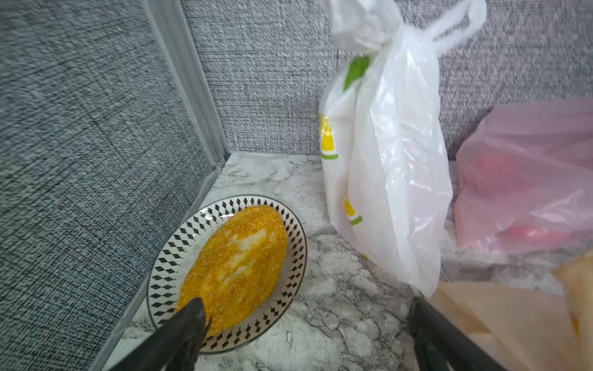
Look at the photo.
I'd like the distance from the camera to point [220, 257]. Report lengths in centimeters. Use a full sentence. Relative to the camera, point [220, 257] sits at a depth of 23.3 centimeters.
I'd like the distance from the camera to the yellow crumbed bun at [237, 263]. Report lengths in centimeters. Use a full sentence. Relative to the camera, the yellow crumbed bun at [237, 263] sits at a depth of 23.3 centimeters.
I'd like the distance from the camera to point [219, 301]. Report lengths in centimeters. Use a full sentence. Relative to the camera, point [219, 301] sits at a depth of 21.6 centimeters.
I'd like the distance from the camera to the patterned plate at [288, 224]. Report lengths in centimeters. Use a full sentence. Relative to the camera, the patterned plate at [288, 224] sits at a depth of 31.7 centimeters.
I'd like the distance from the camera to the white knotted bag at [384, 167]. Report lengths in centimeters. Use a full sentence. Relative to the camera, the white knotted bag at [384, 167] sits at a depth of 20.7 centimeters.
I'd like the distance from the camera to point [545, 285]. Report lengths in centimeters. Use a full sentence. Relative to the camera, point [545, 285] sits at a depth of 26.8 centimeters.
